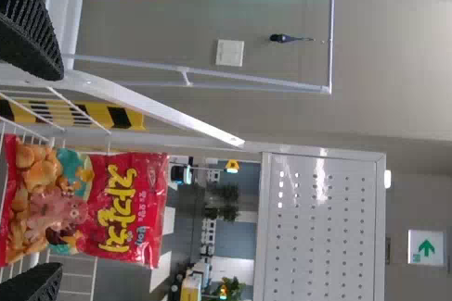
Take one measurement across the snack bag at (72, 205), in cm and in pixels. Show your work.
Physical size ≈ 21.8 cm
Opposite edges: (5, 200), (164, 212)
Apparent size = √((164 − 5)² + (212 − 200)²) = 159 px
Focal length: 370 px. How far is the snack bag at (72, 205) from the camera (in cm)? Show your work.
Distance from the camera = focal length × physical size / apparent size = 370 × 21.8 / 159 = 50.7 cm
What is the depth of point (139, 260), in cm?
54.1
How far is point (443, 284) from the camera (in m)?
2.35
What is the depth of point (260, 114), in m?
1.62
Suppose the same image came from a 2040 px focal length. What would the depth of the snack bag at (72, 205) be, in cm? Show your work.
Distance from the camera = focal length × physical size / apparent size = 2040 × 21.8 / 159 = 279.7 cm
